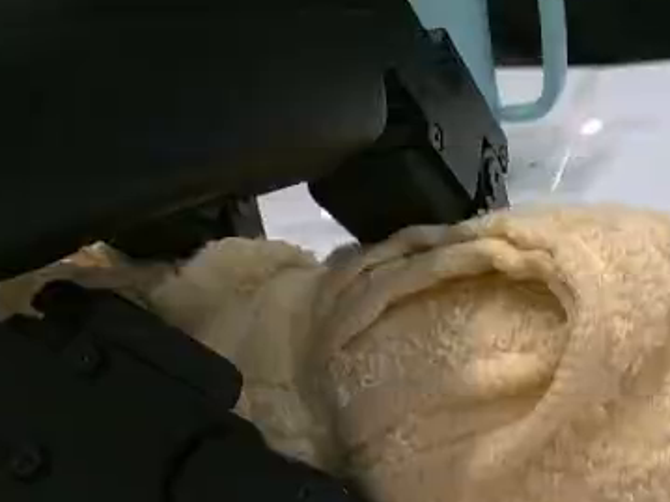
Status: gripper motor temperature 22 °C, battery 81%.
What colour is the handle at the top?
Blue
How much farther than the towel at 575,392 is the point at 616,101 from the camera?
9.9in
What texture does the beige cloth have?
Fluffy
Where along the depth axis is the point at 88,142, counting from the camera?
2.5in
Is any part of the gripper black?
Yes, it is black.
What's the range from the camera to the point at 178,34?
2.7in
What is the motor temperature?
The gripper motor temperature is 22 °C.
